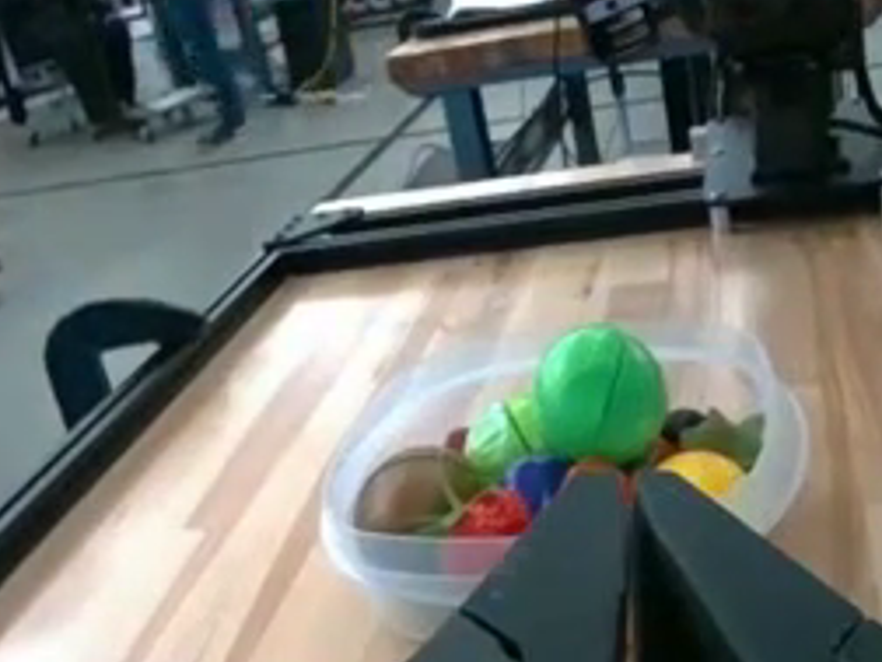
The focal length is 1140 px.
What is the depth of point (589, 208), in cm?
76.9
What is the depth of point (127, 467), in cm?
56.1
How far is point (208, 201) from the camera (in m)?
4.153
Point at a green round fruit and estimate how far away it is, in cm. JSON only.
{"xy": [596, 387], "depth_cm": 39.2}
